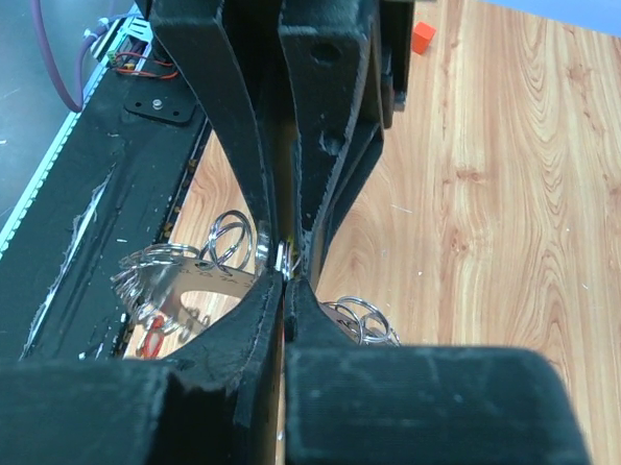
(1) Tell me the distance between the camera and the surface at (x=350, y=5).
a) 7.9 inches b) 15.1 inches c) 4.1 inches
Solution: c) 4.1 inches
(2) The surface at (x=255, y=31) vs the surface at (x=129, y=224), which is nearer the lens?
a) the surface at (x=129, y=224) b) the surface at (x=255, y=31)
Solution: b) the surface at (x=255, y=31)
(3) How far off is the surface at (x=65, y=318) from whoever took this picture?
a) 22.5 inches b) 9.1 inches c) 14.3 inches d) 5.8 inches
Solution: c) 14.3 inches
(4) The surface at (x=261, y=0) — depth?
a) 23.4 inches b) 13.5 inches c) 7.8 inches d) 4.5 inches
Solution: d) 4.5 inches
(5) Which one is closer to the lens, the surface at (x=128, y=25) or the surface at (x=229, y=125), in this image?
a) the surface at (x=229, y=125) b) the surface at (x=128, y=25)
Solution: a) the surface at (x=229, y=125)
